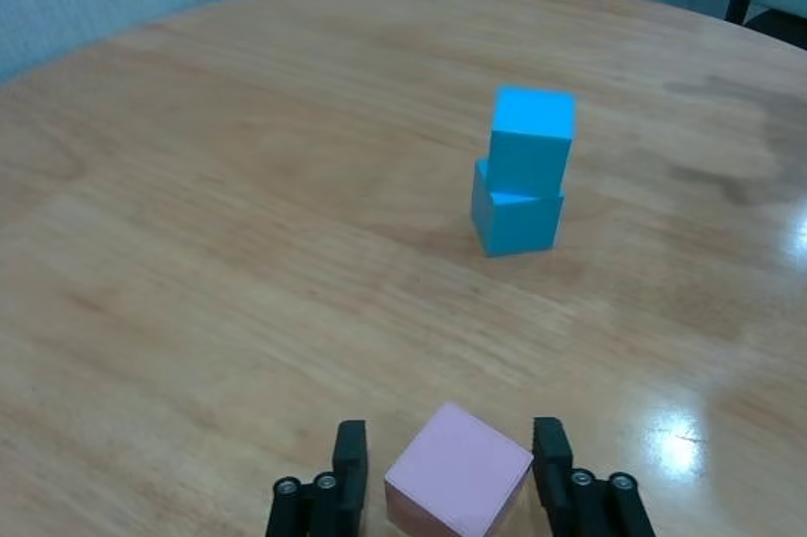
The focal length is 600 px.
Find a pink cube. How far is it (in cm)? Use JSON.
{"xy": [455, 477], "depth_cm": 16.0}
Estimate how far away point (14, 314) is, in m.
0.24
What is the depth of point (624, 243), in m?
0.27
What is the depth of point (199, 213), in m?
0.28
